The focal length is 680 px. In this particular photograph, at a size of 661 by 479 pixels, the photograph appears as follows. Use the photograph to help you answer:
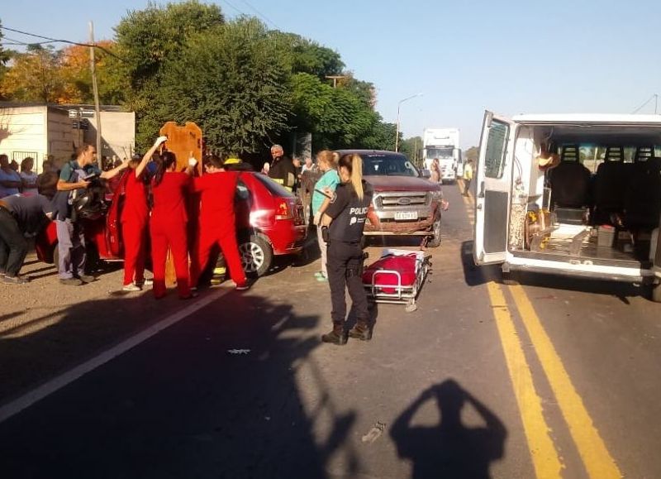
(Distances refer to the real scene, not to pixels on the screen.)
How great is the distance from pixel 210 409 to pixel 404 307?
3.86m

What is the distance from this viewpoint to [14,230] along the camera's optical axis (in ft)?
30.9

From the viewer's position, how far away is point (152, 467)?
3.93 metres

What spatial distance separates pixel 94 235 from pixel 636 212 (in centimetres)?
822

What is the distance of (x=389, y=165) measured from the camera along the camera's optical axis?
14531 mm

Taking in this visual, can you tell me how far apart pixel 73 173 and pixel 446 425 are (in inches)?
268

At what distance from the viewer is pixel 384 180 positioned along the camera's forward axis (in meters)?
13.3

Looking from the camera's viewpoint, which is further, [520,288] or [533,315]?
[520,288]

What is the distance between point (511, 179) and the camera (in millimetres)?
8938

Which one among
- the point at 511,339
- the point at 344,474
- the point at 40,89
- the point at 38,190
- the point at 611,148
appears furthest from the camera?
the point at 40,89

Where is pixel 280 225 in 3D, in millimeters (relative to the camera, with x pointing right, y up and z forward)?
(-745, 209, 10133)

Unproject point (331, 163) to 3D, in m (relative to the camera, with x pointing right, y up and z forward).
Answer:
(0.02, 0.98, 8.80)

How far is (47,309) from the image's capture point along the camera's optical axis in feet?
26.1

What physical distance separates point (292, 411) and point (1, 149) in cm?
2907

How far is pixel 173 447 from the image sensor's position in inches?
166

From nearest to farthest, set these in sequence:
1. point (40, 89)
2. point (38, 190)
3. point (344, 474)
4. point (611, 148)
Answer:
point (344, 474)
point (38, 190)
point (611, 148)
point (40, 89)

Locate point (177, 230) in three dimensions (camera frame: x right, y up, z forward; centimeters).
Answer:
(-190, 11, 842)

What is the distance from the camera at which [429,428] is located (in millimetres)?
4535

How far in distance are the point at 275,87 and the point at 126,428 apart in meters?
24.8

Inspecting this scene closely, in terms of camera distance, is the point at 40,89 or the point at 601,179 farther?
the point at 40,89

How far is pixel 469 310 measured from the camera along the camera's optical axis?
8.16m

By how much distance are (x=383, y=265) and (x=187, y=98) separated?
21388 mm
